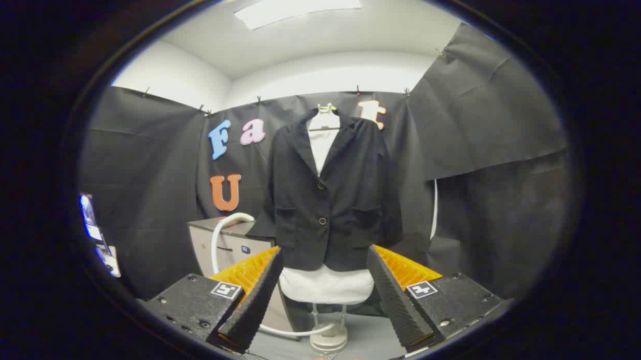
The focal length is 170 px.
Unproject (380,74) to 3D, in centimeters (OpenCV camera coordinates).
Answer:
(56.3, -119.7, 121.7)

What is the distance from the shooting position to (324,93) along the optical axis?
3.752ft

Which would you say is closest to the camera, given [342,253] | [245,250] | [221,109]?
[342,253]

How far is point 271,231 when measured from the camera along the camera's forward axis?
0.567 m

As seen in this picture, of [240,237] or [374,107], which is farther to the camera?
[374,107]

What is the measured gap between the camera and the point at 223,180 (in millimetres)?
1153

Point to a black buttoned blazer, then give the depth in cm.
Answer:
(331,202), 54.8 cm

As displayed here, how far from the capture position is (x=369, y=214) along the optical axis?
507 mm

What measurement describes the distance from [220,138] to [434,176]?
1.613m

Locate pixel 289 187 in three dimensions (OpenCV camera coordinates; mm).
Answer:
(-108, 32, 579)

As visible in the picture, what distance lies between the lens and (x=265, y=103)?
1193 millimetres

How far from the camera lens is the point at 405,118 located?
3.425 ft

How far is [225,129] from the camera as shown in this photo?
1210mm

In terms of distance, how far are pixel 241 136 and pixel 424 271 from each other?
1.387 m

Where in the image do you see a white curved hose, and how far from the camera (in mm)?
[215,246], 523 mm

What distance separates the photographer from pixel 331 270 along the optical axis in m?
0.483

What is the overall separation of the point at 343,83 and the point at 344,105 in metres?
0.414

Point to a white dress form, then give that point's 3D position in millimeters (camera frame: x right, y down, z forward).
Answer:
(325,284), at (14, 413, 464)

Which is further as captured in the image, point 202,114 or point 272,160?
point 202,114

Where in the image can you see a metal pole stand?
[330,335]

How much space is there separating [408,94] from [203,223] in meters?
1.747
